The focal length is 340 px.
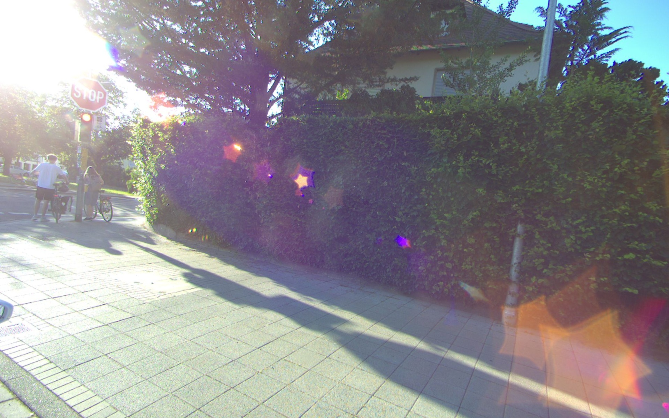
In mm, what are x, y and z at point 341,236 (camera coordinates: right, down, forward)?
(109, 311, 6221)

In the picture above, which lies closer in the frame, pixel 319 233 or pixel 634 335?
pixel 634 335

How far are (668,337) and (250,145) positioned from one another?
692cm

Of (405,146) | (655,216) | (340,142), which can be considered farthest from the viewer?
(340,142)

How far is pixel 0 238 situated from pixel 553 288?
996cm

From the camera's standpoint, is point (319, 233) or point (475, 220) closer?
point (475, 220)

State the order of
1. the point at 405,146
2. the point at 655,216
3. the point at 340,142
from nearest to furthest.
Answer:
the point at 655,216
the point at 405,146
the point at 340,142

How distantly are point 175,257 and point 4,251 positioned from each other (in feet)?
9.00

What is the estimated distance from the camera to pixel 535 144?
15.0 feet

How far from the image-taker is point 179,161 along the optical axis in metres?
7.90

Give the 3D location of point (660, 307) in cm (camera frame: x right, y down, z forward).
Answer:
(422, 112, 447)

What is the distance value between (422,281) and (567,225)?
2101mm

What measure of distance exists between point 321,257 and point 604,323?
14.0 ft

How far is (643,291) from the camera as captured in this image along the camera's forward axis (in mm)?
4115

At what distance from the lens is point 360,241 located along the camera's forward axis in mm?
5964

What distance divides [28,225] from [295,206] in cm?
768

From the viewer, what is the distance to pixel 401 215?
5.52m

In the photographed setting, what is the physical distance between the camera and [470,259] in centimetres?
508

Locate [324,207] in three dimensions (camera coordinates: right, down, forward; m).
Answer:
(-0.21, -0.19, 6.24)

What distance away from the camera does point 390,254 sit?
5.66m

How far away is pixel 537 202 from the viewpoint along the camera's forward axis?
464 cm

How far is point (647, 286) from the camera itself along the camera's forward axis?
402cm

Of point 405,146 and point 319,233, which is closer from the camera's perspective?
point 405,146
